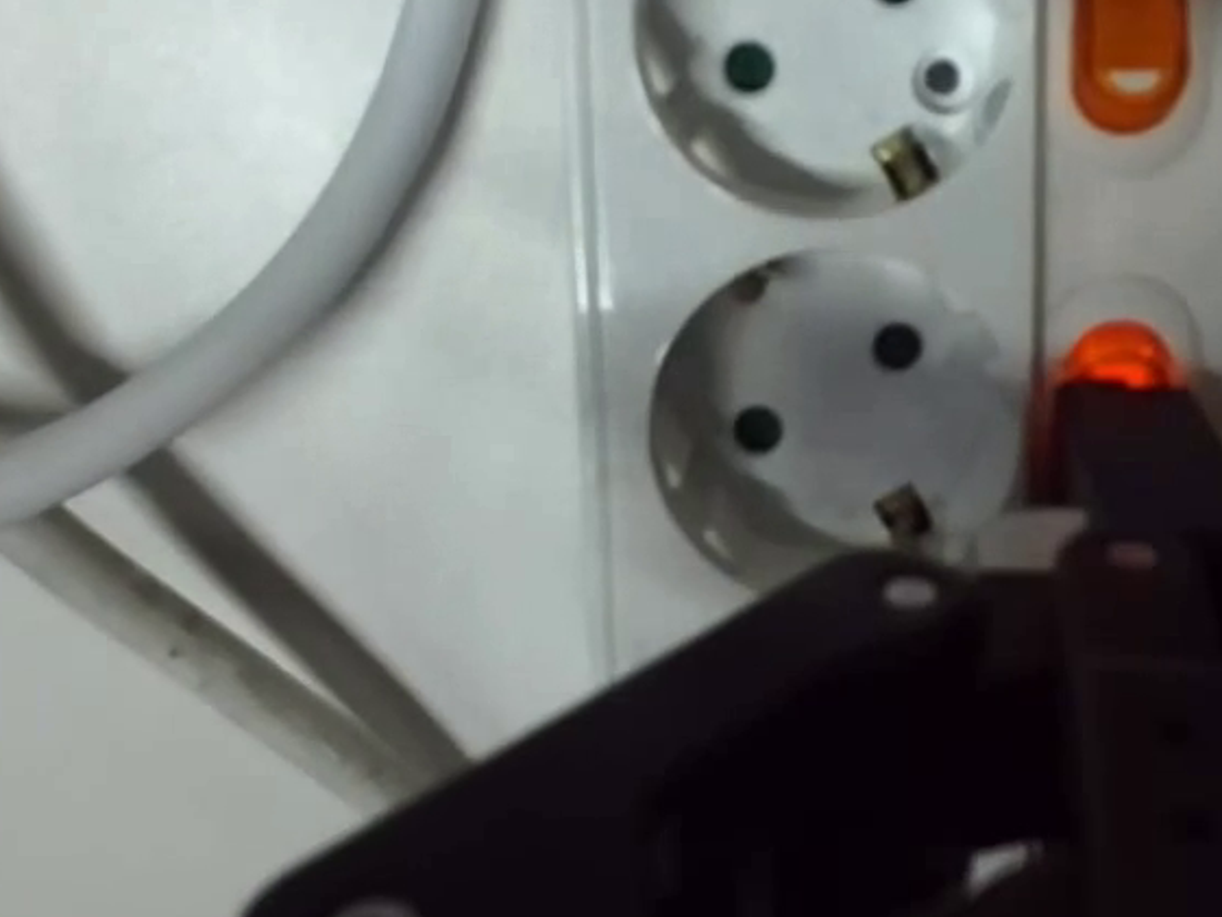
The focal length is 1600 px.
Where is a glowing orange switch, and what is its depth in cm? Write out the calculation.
Pixel: (1122, 358)
Edges: (1064, 356), (1172, 356)
Apparent size = 1172 − 1064 = 108 px
Real size ≈ 1.1 cm
Distance = focal length × real size ÷ apparent size = 1600 × 1.1 ÷ 108 = 16.3 cm
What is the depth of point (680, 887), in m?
0.097
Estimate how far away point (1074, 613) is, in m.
0.119
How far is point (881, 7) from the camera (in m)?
0.166
